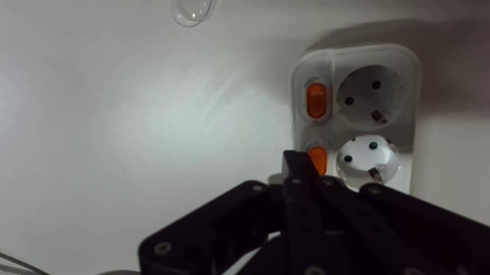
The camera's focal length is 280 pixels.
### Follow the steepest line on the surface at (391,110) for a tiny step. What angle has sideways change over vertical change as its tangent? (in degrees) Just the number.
39

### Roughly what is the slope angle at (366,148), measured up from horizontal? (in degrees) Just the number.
6

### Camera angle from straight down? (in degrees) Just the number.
24

